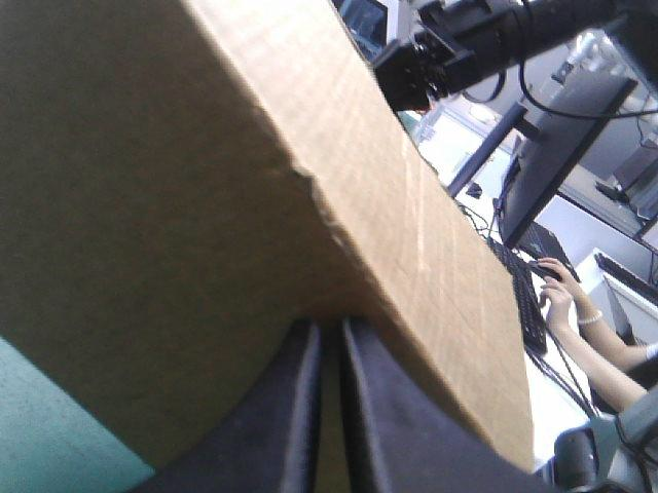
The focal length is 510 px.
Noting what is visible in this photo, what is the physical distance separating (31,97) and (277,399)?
7.3cm

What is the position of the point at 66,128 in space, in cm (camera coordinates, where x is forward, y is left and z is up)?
(10.0, 5.1, 1.8)

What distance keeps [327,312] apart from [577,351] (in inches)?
34.68

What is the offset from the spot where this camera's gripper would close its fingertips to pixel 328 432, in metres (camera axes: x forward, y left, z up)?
(0.001, 0.001, -0.019)

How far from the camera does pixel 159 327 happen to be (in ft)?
0.39

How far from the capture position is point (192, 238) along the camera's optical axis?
109mm

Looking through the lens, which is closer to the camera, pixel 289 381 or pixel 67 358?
pixel 289 381

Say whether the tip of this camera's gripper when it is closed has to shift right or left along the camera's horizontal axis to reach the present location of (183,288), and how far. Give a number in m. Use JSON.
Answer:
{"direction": "left", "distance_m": 0.033}

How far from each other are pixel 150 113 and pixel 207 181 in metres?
0.02

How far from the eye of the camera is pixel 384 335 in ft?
0.38

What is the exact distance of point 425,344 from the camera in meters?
0.12

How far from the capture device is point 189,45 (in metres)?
0.09

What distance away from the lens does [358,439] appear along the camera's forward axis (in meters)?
0.08

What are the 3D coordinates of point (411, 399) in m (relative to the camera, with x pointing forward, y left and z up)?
(0.081, -0.014, -0.028)

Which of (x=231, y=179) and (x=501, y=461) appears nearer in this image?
(x=501, y=461)

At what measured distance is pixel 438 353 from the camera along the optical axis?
124 mm

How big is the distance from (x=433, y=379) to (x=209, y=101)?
0.08 metres

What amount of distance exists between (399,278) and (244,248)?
0.04m

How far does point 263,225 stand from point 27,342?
2.79 inches

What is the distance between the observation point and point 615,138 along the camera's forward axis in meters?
2.50

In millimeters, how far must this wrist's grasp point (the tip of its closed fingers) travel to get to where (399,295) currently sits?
21

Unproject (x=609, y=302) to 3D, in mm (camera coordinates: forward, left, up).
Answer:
(1333, -737, -212)

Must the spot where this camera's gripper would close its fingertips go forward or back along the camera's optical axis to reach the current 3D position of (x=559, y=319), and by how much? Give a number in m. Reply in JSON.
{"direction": "forward", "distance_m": 0.793}

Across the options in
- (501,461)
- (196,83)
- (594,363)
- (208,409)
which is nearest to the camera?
(501,461)

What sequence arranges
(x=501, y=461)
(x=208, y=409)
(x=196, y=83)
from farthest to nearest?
(x=208, y=409), (x=196, y=83), (x=501, y=461)

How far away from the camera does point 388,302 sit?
111 mm
